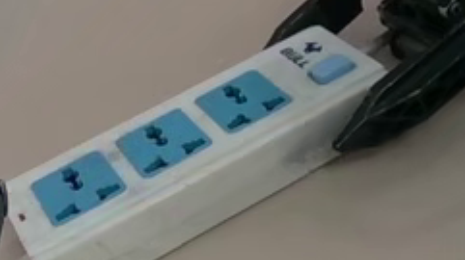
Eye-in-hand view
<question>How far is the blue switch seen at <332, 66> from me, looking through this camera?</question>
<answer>Estimated at 33.7cm.</answer>
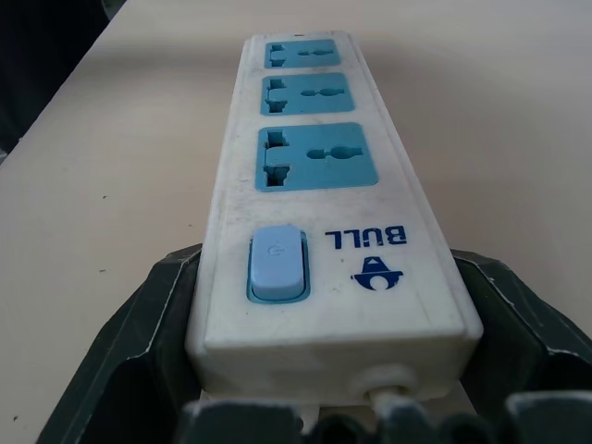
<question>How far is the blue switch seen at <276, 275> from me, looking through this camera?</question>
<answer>Estimated at 6.9cm.</answer>
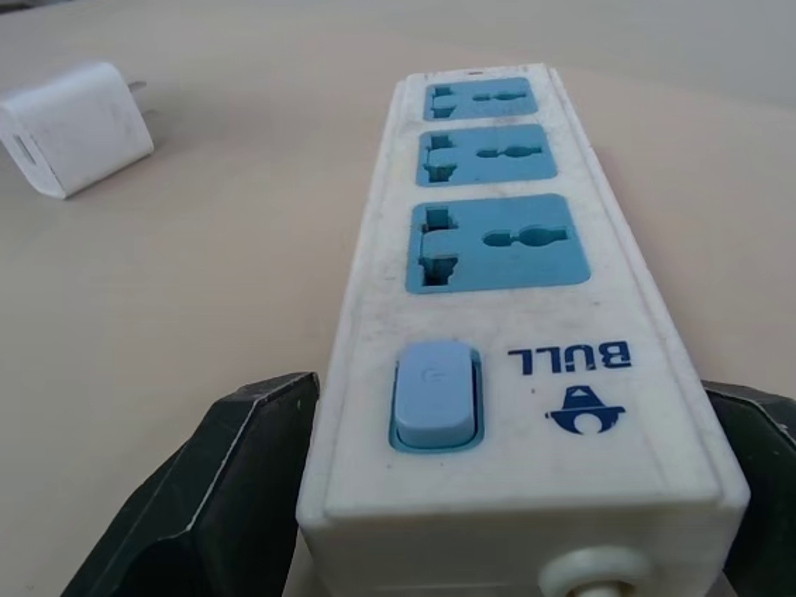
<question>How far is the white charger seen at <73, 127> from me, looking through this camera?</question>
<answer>Estimated at 19.7cm.</answer>
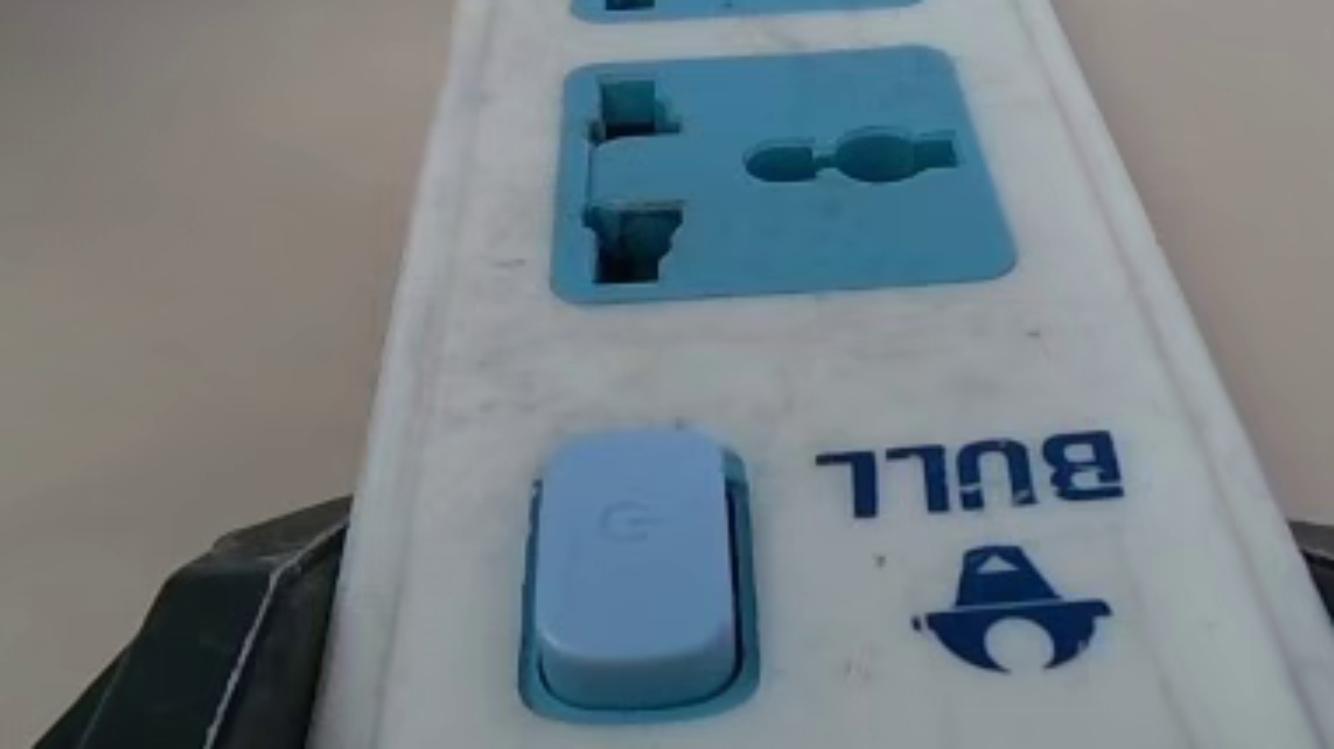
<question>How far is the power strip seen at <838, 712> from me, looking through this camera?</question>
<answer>Estimated at 6.9cm.</answer>
